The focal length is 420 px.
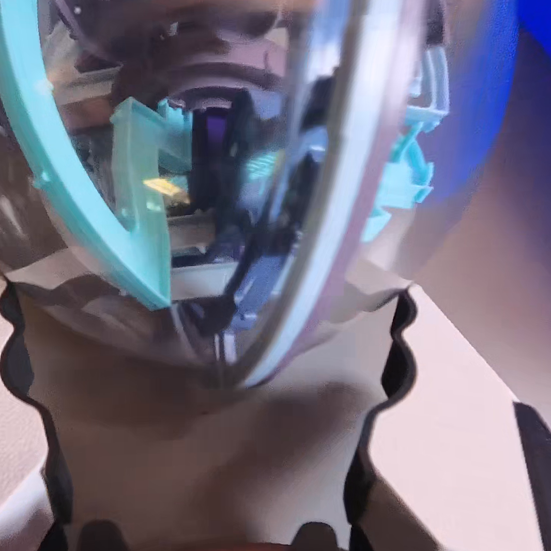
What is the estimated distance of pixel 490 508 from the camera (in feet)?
0.22

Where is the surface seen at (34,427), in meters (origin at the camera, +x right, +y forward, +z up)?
(-0.044, 0.067, -0.028)

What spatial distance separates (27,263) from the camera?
8.9 cm

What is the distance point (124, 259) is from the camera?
7.8 cm

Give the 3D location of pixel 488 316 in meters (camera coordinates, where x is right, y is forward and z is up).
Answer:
(0.083, 0.184, -0.018)

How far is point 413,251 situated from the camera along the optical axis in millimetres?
101

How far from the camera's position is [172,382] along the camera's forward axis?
0.557 ft

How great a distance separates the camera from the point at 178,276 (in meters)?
0.08

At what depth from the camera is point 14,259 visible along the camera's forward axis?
0.09 metres

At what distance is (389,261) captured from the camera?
0.10 m

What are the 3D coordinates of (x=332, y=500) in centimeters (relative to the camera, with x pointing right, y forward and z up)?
(1.8, 14.6, -8.1)

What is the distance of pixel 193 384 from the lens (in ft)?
0.55
